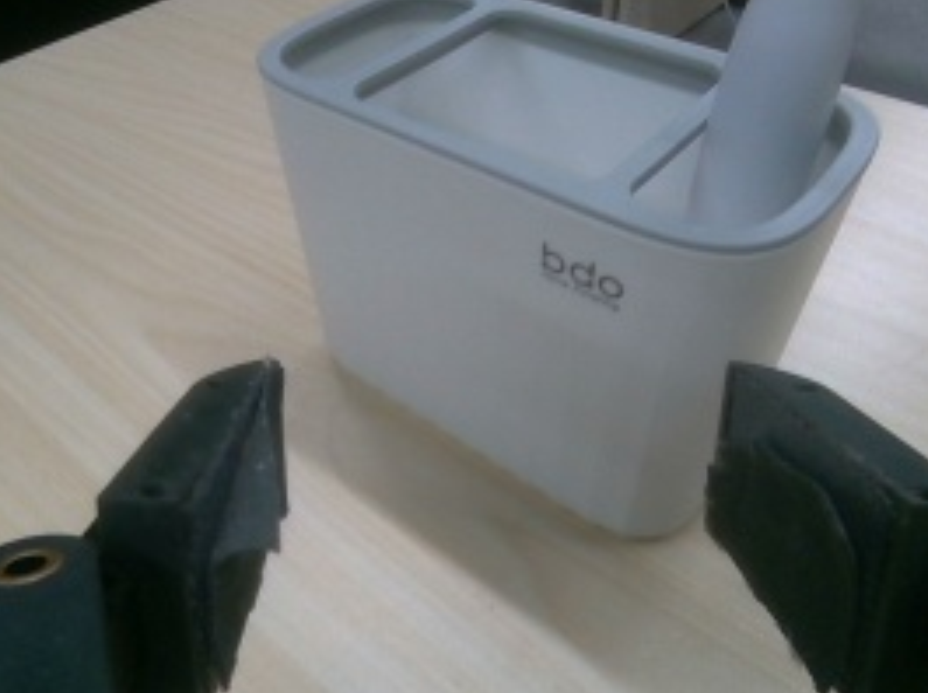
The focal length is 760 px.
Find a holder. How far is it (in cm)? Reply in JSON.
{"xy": [513, 292], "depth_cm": 18.1}
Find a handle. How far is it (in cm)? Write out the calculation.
Position in the image: (775, 82)
Edge pixels: (727, 65), (834, 98)
Size in pixels = √((834 - 727)² + (98 - 65)²) = 112 px
Real size ≈ 2.2 cm
Depth = focal length × real size / size in pixels = 760 × 2.2 / 112 = 14.9 cm
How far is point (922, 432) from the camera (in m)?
0.248
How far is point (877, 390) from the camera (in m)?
0.261
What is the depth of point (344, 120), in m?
0.183
